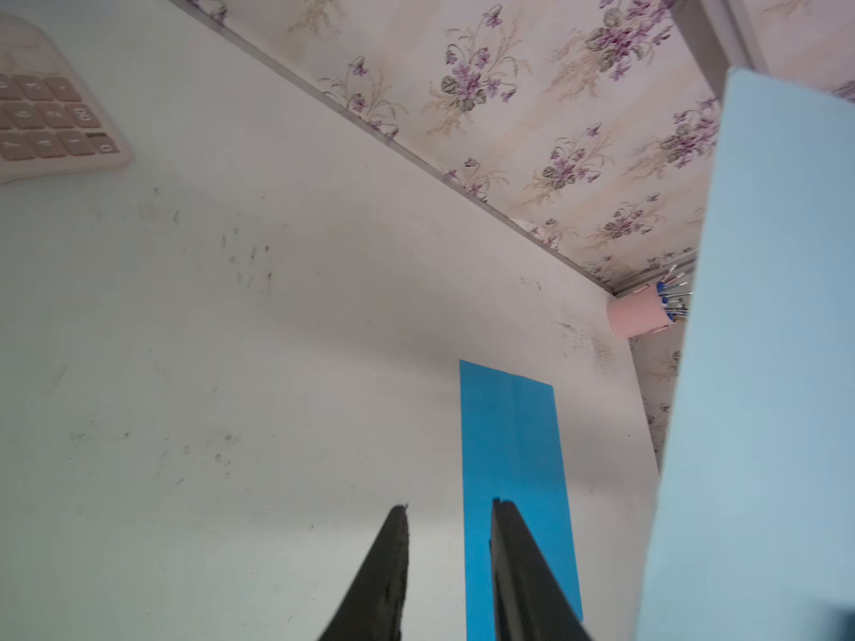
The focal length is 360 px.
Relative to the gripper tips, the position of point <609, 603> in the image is lower.
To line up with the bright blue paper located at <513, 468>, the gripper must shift right.
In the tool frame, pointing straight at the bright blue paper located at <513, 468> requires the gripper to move down.
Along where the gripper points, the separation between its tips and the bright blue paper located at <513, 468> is 11.1 inches.
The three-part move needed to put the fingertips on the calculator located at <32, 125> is 12.0 inches to the left, 3.4 inches up and 8.9 inches forward.
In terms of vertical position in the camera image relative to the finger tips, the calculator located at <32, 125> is further up.
